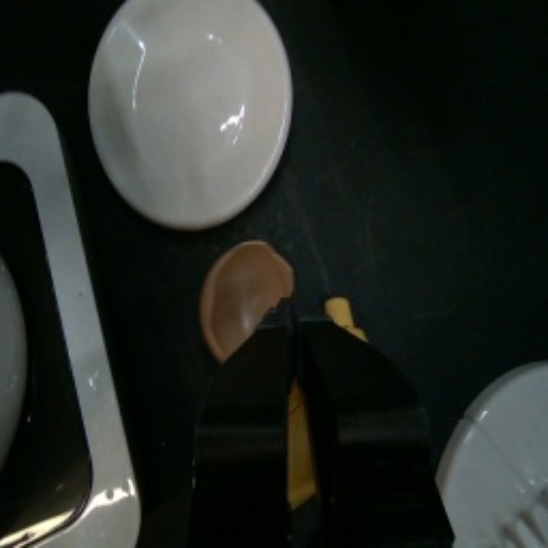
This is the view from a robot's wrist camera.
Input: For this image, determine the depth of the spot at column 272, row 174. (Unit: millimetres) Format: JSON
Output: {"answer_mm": 173}
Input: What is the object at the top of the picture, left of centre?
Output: It is a shiny white oval dish.
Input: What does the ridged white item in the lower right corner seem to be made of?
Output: It seems to be made of glazed ceramic or a similar glossy hard material.
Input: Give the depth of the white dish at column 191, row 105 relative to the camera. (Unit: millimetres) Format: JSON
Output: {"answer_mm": 167}
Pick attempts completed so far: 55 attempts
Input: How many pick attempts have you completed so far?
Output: 55 attempts
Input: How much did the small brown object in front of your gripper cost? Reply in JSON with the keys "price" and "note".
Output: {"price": null, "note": "The price can't be told from the photo."}
